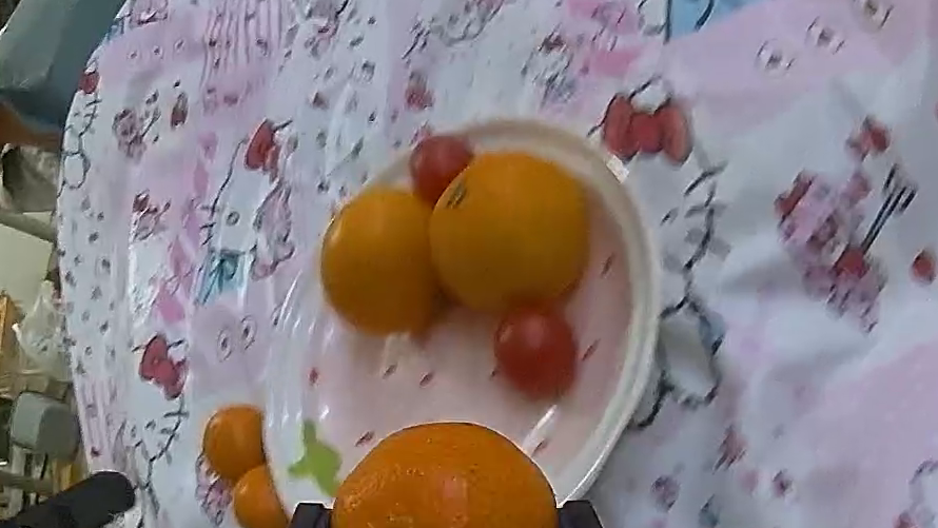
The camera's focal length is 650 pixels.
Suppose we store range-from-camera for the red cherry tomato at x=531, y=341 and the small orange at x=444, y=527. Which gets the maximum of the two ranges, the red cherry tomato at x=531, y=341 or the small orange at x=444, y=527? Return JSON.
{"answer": "the red cherry tomato"}
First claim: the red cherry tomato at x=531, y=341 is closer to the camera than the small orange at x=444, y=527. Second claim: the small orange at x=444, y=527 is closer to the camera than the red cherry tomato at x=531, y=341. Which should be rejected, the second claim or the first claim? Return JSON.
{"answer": "the first claim"}
